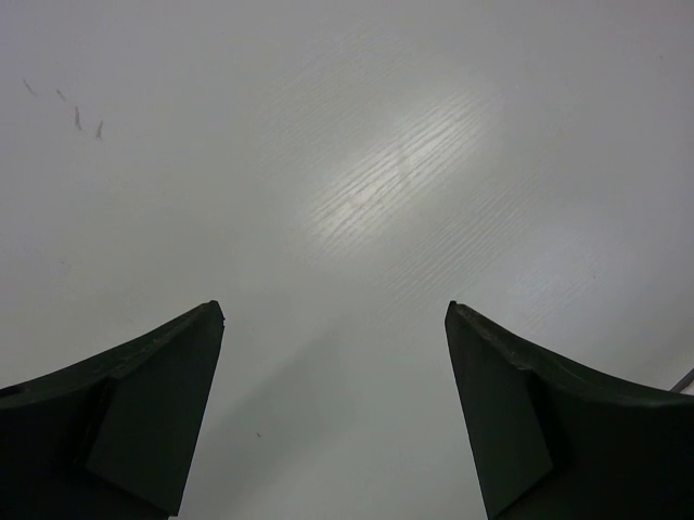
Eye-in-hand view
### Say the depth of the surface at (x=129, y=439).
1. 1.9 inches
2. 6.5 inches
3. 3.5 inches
3.

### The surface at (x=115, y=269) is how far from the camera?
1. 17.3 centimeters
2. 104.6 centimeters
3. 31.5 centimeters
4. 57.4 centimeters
3.

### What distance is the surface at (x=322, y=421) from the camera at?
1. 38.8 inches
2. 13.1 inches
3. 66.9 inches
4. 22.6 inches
2.

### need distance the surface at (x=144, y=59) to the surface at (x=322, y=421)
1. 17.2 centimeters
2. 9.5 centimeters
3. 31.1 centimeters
3.

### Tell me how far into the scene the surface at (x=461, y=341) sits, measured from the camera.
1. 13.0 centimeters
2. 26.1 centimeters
1.

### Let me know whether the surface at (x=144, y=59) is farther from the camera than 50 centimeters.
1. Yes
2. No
2.

